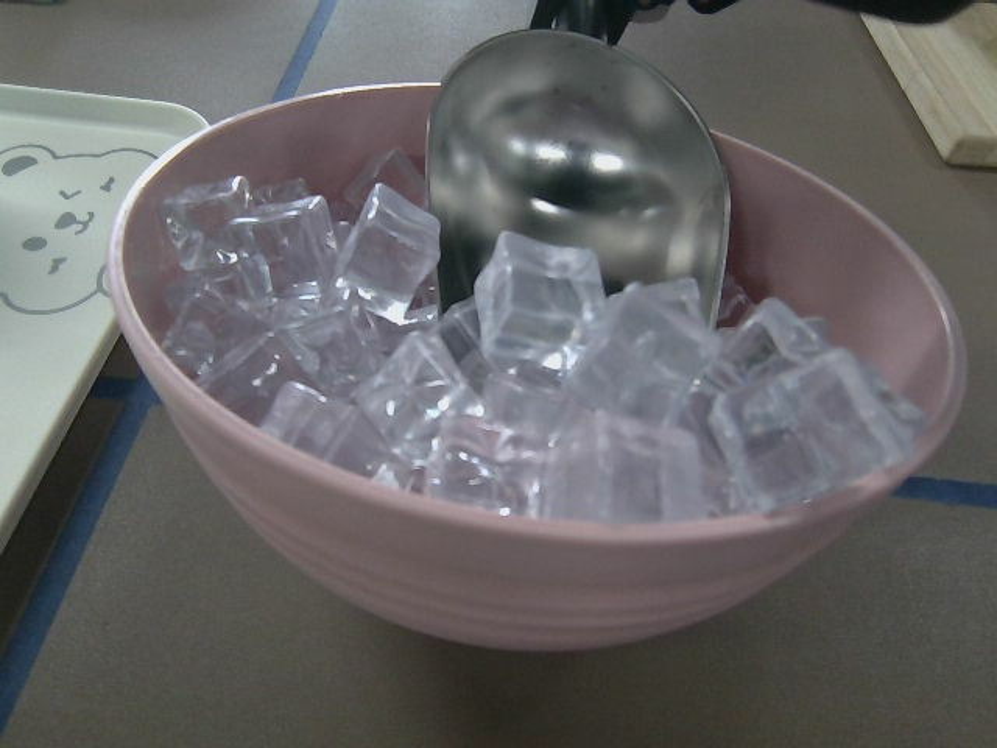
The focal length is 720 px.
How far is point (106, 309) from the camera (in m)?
0.285
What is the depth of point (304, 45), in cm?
40.8
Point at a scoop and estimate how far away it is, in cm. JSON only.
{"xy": [563, 141], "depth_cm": 22.4}
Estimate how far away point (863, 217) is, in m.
0.202
